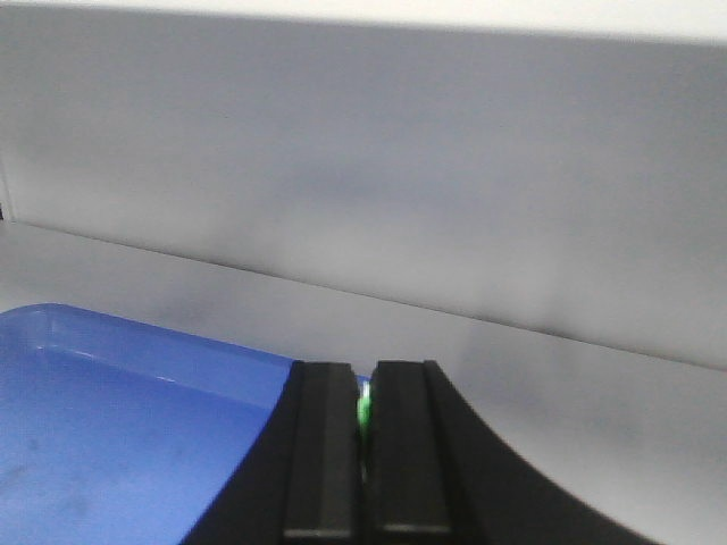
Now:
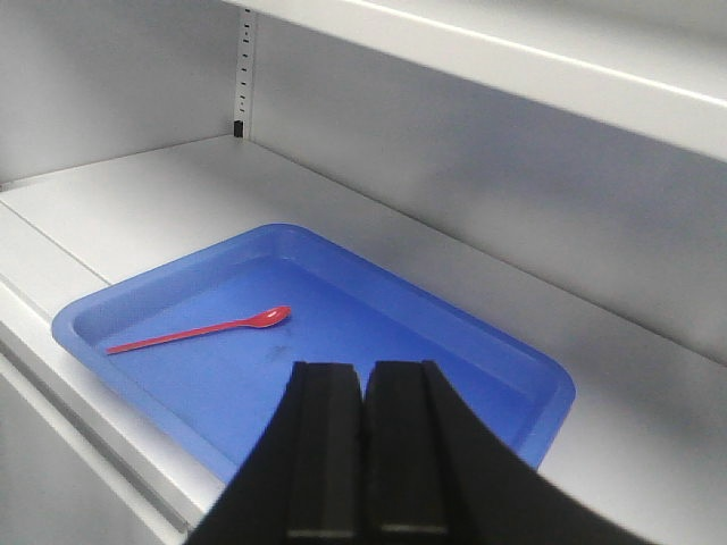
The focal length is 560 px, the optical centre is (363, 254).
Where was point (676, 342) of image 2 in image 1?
[516, 327]
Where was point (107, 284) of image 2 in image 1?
out of view
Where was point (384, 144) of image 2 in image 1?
[167, 190]
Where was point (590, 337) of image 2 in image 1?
[426, 346]
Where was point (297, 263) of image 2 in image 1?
[56, 351]
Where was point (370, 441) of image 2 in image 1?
on the gripper
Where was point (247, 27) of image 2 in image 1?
out of view
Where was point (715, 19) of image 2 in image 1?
out of view
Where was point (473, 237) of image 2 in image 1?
[289, 270]
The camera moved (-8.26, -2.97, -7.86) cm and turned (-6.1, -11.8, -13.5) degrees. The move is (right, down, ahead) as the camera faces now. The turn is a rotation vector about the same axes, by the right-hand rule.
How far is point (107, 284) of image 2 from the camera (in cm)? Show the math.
Same point in image 1: out of view, so can't triangulate
Estimated depth ≈ 49.1 cm
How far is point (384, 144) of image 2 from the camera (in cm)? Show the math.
Same point in image 1: (167, 190)
Lens distortion: small
Without the rotation = (167, 190) rotated by (6.1, 11.8, 13.5) degrees = (312, 103)
Shift in x = 312 - 384 = -72 px
Pixels from centre = 312 - 363 = -51 px
Depth = (focal length · move right - pixels from centre · move ahead) / shift = (560 · (-8.26) - (-51) · (-7.86)) / (-72) = (-4625.6 - 400.86) / (-72) = -5026.46 / (-72) = 69.8 cm
